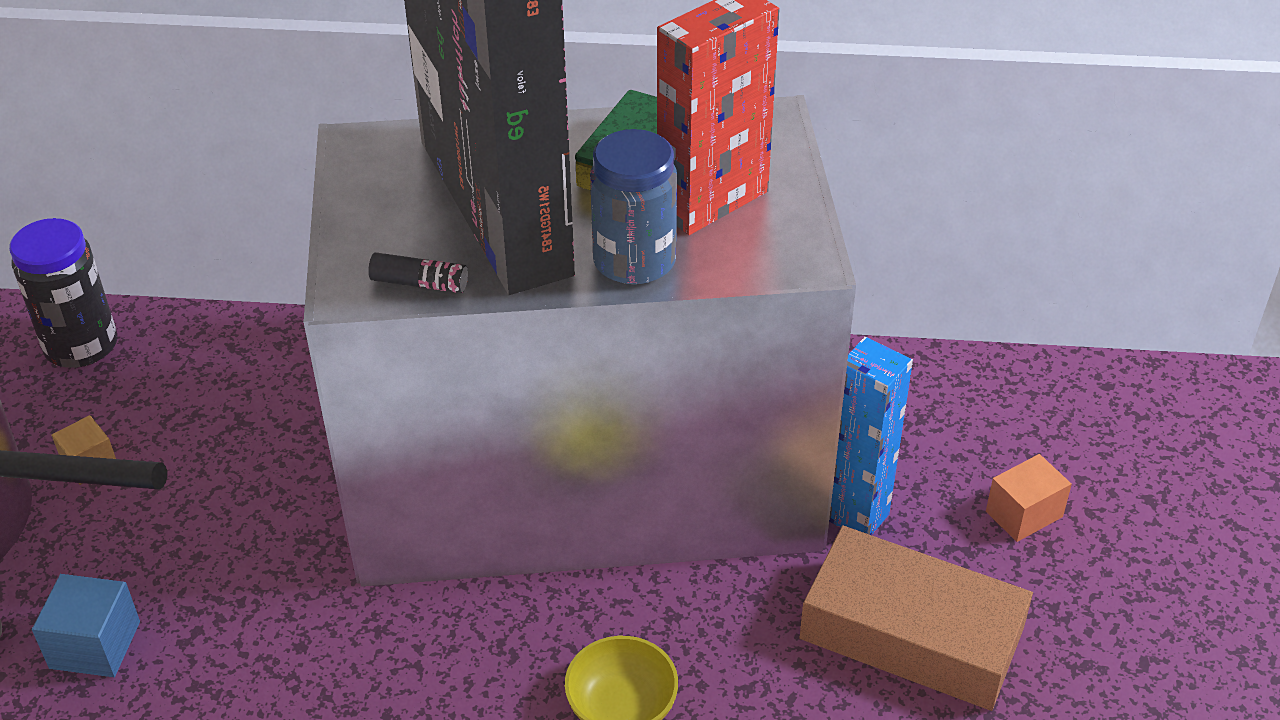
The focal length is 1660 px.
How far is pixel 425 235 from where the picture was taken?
49.84 inches

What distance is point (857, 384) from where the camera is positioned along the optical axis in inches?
52.24

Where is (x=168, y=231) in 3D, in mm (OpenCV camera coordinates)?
(-577, -157, 2029)

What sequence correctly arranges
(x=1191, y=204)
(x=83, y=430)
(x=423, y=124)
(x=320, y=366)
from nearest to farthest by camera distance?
(x=320, y=366), (x=423, y=124), (x=83, y=430), (x=1191, y=204)

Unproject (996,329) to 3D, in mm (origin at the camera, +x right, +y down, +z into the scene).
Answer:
(435, -37, 2026)

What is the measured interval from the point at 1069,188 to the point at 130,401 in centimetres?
103.6

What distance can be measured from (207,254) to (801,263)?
1043 millimetres

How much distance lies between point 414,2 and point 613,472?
400 millimetres

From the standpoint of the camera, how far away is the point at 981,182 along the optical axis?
1.871 metres

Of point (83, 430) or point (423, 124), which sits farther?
point (83, 430)

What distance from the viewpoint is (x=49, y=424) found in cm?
154.8

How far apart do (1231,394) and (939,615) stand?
1.430 ft

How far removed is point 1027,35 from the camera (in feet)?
10.380

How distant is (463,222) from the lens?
1.277 metres

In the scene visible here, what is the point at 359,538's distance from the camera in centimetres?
136.6

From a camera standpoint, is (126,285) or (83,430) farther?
(126,285)

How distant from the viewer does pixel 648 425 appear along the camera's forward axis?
1303 millimetres
